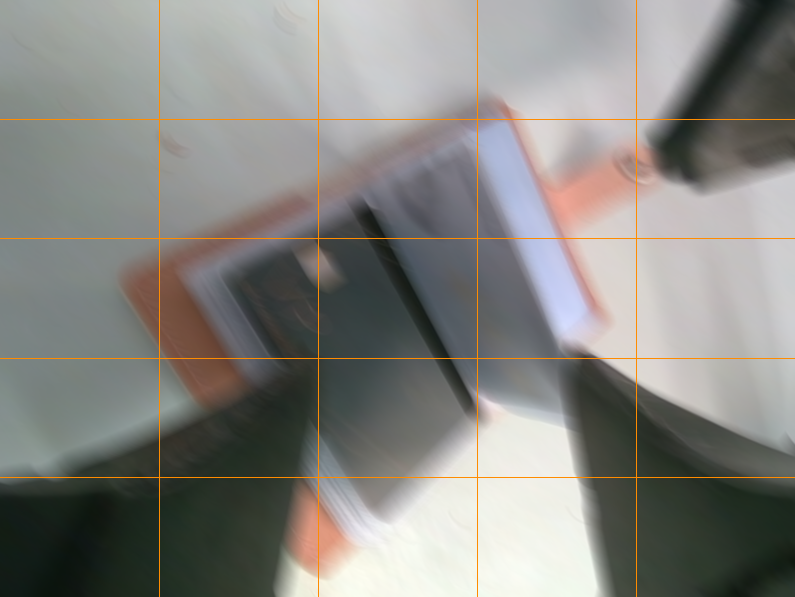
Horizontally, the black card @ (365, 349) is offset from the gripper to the left.
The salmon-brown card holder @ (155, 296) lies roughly 7.9 centimetres from the fingertips.
